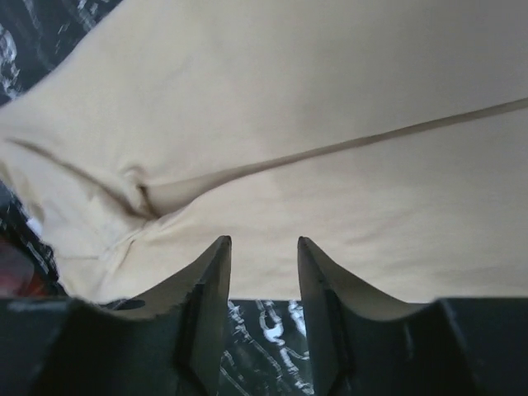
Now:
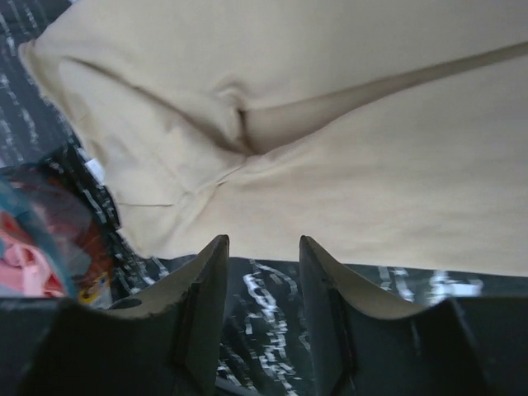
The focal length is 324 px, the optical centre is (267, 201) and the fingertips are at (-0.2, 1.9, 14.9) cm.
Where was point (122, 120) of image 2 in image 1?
[54, 188]
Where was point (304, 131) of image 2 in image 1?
[184, 203]
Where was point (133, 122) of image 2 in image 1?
[63, 190]
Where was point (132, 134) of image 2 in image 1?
[63, 199]
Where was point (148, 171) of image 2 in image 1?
[77, 229]
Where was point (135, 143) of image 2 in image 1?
[66, 207]
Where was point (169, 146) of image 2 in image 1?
[91, 210]
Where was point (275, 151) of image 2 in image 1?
[165, 216]
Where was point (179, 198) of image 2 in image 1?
[103, 252]
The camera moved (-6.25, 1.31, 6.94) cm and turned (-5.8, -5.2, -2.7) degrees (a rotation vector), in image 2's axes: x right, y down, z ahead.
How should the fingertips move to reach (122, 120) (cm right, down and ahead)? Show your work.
Same point in image 1: (54, 188)
Lens distortion: small
Corrected for the turn = (54, 188) rotated by (5.8, 5.2, 2.7) degrees = (93, 147)
Parallax in x = 93 − 122 = -29 px
Pixels from centre = 93 − 267 = -174 px
Depth = (focal length × move right − pixels from centre × move ahead) ÷ parallax = (324 × (-6.25) − (-174) × 6.94) ÷ (-29) = (-2025 − (-1207.56)) ÷ (-29) = -817.44 ÷ (-29) = 28.2 cm
Right of the camera ≈ -12.7 cm
Down from the camera ≈ -7.2 cm
Offset = (right, down, depth) − fingertips = (-12.7, -7.2, 28.2) − (-0.2, 1.9, 14.9) = (-12.5, -9.1, 13.3) cm
Is that point where the fingertips would close? no
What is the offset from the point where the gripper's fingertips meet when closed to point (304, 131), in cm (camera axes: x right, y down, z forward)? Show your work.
Same point in image 1: (184, 203)
Lens distortion: small
Corrected for the turn = (184, 203) rotated by (5.8, 5.2, 2.7) degrees = (215, 167)
Parallax in x = 215 − 304 = -89 px
Pixels from centre = 215 − 267 = -52 px
Depth = (focal length × move right − pixels from centre × move ahead) ÷ parallax = (324 × (-6.25) − (-52) × 6.94) ÷ (-89) = (-2025 − (-360.88)) ÷ (-89) = -1664.12 ÷ (-89) = 18.7 cm
Right of the camera = (x − centre x) × depth ÷ focal length = (304 − 267) × 18.7 ÷ 324 = 2.1 cm
Down from the camera = (y − centre y) × depth ÷ focal length = (131 − 201) × 18.7 ÷ 324 = -4.0 cm
Offset = (right, down, depth) − fingertips = (2.1, -4.0, 18.7) − (-0.2, 1.9, 14.9) = (2.3, -5.9, 3.8) cm
Is that point where the fingertips would close? no
